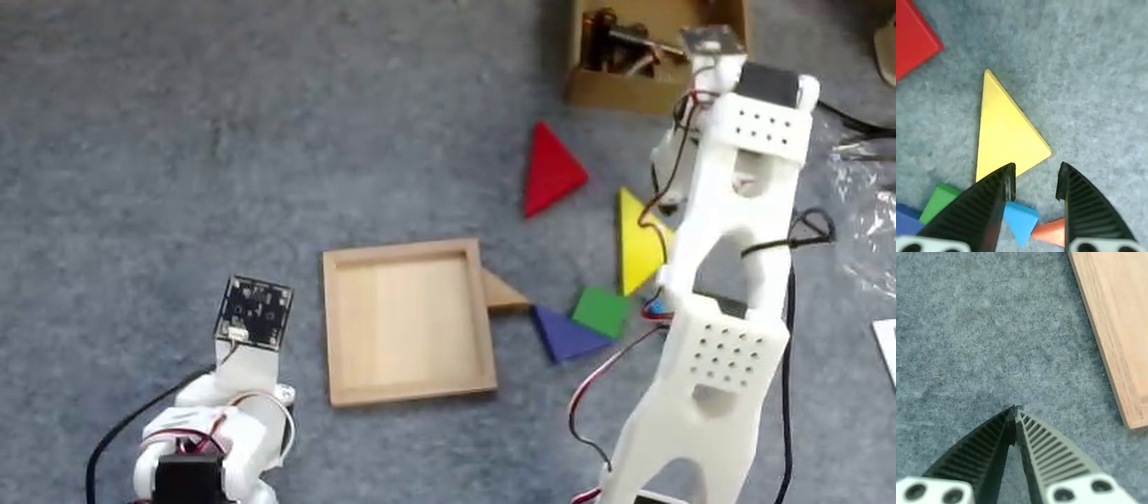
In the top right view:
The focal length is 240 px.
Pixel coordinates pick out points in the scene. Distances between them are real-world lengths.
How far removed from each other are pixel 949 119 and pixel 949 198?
60 millimetres

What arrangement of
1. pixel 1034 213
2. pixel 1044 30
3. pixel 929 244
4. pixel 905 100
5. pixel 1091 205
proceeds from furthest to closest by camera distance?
1. pixel 1034 213
2. pixel 905 100
3. pixel 1044 30
4. pixel 1091 205
5. pixel 929 244

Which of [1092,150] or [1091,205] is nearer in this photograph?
[1091,205]

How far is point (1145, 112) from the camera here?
6.14 inches

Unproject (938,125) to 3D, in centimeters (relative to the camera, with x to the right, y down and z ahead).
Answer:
(-5.8, 0.0, 16.6)

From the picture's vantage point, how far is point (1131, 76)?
148mm

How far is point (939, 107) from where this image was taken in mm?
161

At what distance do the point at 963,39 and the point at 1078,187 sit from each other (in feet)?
0.353

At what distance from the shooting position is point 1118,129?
0.161m

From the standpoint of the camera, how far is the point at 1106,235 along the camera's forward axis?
0.079 metres

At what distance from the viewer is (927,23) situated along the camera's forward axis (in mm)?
140

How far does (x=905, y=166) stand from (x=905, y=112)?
42mm

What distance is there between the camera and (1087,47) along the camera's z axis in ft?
0.469

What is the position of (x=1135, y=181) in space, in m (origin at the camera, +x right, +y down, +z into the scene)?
(0.085, 0.042, 0.176)

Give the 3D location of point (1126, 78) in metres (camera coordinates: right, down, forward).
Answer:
(0.066, -0.030, 0.148)

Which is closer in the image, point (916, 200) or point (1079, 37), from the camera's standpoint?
point (1079, 37)

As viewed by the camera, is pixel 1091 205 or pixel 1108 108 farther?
pixel 1108 108

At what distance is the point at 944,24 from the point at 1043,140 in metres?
0.095

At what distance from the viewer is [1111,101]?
0.154m

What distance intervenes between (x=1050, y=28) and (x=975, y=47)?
47mm

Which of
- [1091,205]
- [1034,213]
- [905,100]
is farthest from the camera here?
[1034,213]

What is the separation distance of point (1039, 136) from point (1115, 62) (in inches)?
2.62

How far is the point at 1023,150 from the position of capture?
0.161 meters
